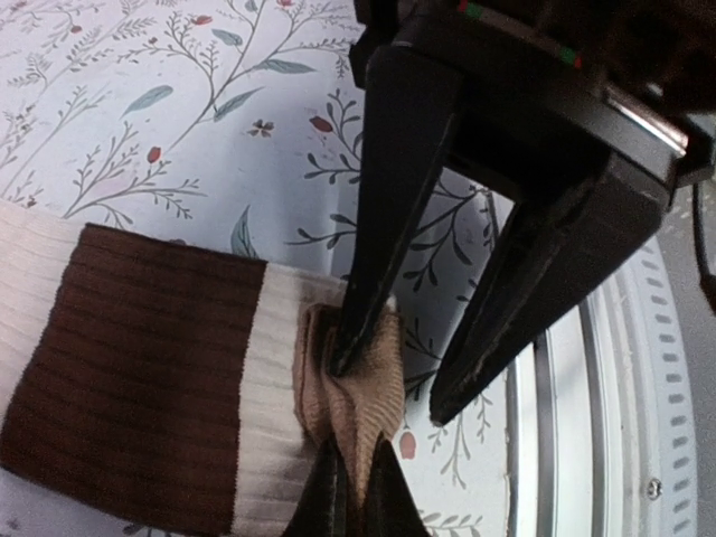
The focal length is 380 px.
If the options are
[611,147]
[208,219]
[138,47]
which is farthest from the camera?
[138,47]

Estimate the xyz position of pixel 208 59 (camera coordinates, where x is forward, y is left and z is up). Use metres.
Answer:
(0.159, 0.071, 0.099)

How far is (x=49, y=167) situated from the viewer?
0.115 metres

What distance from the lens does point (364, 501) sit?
2.81 inches

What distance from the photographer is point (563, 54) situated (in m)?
0.064

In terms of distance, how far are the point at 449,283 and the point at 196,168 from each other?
0.335 feet

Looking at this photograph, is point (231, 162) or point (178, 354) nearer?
point (178, 354)

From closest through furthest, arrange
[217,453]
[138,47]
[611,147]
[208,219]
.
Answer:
[611,147], [217,453], [208,219], [138,47]

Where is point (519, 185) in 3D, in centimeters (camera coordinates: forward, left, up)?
(10.8, -5.1, 2.4)

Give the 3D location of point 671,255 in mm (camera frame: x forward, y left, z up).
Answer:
(184, -200, 5)

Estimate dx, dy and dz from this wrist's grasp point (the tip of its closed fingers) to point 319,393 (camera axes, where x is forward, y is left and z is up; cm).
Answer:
(0.5, 1.0, 1.7)

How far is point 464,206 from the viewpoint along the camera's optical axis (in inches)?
6.05

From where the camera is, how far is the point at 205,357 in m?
0.100

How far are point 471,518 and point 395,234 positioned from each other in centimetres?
9.4

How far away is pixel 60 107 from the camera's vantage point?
5.03 inches

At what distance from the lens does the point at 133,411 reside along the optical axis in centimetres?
8.7

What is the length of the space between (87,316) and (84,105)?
0.102m

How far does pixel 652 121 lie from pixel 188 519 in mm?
150

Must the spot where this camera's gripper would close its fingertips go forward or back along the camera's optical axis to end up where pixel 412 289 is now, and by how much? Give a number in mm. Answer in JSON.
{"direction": "forward", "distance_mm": 36}

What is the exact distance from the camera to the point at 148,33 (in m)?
0.161

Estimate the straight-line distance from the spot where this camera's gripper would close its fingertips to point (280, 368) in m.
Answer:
0.032

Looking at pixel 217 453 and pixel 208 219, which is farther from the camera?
pixel 208 219

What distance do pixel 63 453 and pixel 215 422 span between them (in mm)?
47

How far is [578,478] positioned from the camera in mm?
112

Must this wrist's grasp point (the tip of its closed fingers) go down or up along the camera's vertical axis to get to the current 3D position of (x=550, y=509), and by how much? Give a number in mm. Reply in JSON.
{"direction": "down", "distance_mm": 36}

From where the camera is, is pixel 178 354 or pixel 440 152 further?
pixel 178 354
